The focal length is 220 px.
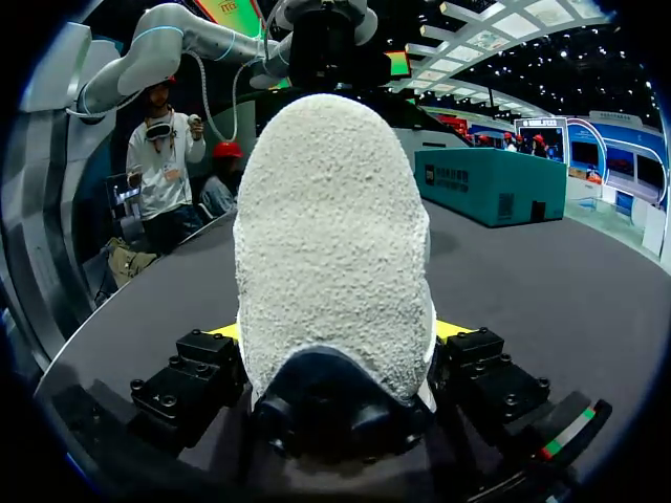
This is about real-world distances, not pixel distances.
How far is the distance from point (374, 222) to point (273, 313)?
4.0cm

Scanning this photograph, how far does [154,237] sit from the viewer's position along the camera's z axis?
3.234 feet

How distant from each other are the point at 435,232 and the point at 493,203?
127 mm

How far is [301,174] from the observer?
0.215ft

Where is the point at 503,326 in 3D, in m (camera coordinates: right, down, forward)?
(0.122, 0.064, 0.124)

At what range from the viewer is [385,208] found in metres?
0.066

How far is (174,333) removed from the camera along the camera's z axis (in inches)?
5.62

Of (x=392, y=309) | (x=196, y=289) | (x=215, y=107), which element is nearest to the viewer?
(x=392, y=309)

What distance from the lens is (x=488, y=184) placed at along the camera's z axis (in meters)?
0.321

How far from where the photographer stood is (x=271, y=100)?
218.3 cm

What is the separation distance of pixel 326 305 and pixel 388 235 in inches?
1.06

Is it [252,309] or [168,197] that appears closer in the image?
[252,309]

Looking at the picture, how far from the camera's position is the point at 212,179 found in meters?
1.490

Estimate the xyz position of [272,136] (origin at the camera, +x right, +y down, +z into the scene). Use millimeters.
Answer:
(-23, -35, 66)

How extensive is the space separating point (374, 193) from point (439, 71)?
23.046ft

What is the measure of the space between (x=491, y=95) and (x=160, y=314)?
7.575 m

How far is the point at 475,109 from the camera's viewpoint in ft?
15.428

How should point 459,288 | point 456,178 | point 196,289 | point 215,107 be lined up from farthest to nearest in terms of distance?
1. point 215,107
2. point 456,178
3. point 196,289
4. point 459,288

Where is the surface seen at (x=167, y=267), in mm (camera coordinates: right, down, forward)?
(-287, 44, 285)

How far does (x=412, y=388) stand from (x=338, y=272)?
0.157ft

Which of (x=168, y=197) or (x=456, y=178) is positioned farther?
(x=168, y=197)

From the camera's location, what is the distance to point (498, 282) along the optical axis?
0.584 ft

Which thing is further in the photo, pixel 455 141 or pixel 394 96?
pixel 455 141
